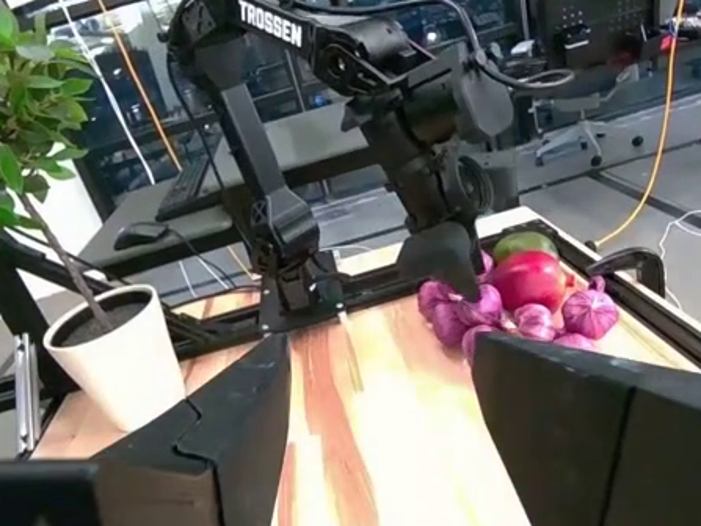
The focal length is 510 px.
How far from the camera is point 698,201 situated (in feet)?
8.483

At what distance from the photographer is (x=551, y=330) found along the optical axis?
0.493m

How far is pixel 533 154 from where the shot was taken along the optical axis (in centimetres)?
352.4

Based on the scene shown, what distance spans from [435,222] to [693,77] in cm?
434.2

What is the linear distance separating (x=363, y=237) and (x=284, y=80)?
46.17 inches

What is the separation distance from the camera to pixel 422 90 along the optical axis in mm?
450

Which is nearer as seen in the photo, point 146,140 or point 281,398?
point 281,398

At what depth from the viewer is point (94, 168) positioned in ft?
11.665

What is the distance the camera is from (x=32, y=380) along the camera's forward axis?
25.88 inches

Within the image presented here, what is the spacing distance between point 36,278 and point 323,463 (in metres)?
0.481

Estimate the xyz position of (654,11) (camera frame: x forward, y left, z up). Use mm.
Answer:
(2201, -1315, 1085)

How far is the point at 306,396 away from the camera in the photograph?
0.580 meters

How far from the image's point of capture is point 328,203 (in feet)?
12.905

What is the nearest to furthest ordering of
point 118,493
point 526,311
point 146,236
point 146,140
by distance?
point 118,493 < point 526,311 < point 146,236 < point 146,140

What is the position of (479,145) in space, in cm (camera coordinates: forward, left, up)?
(47.8, -12.1, 11.0)

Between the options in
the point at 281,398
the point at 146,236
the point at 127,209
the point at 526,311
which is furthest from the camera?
the point at 127,209

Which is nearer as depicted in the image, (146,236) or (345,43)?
(345,43)

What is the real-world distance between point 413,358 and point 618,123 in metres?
3.644

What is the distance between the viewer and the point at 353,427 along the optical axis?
51.5 centimetres

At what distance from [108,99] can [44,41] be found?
3.376m

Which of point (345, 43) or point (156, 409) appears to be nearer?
point (345, 43)

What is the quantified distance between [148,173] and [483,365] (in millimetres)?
3787

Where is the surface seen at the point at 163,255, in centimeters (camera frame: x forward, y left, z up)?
(103.0, 38.4, 1.6)
